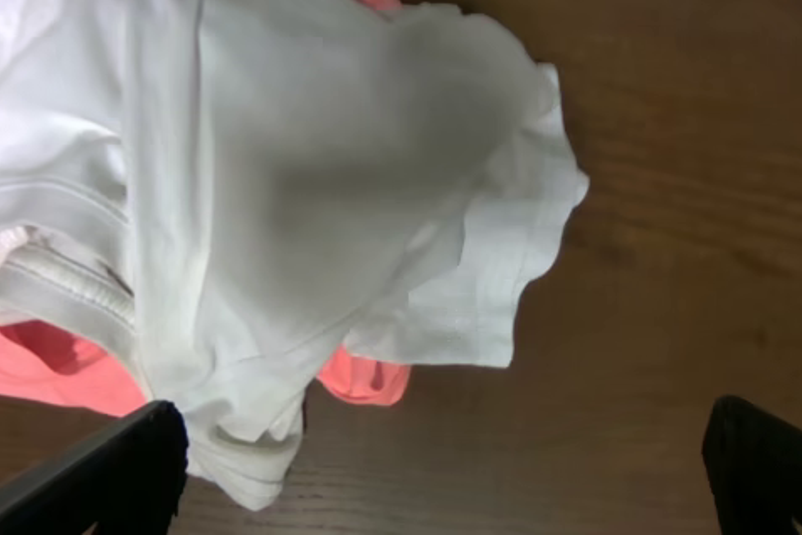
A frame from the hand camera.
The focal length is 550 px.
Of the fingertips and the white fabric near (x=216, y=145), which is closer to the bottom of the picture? The fingertips are closer to the bottom edge than the white fabric near (x=216, y=145).
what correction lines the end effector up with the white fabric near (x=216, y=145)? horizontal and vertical 8.3 cm to the left and 1.1 cm up should do it.
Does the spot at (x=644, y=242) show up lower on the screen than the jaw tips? No.
